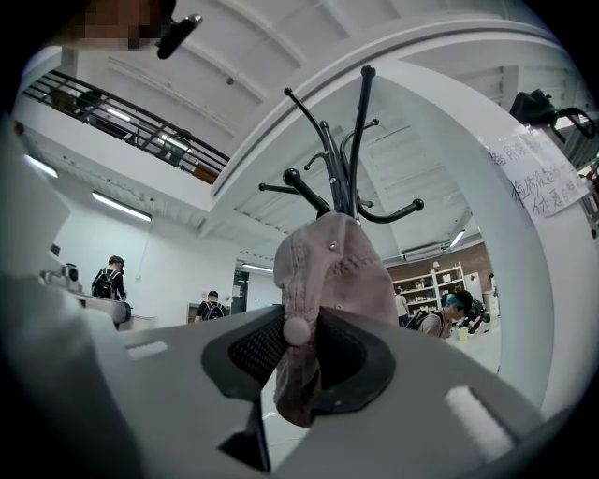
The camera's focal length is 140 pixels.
**Question:** Could you estimate how far point (381, 191) is from the camera?
**Answer:** 1.54 meters.

**Question:** Could you estimate how far the stand at (342, 179) is from the camera?
**Answer:** 0.26 meters.

**Question:** Could you estimate how far point (240, 270) is from the camera?
**Answer:** 3.93 meters.

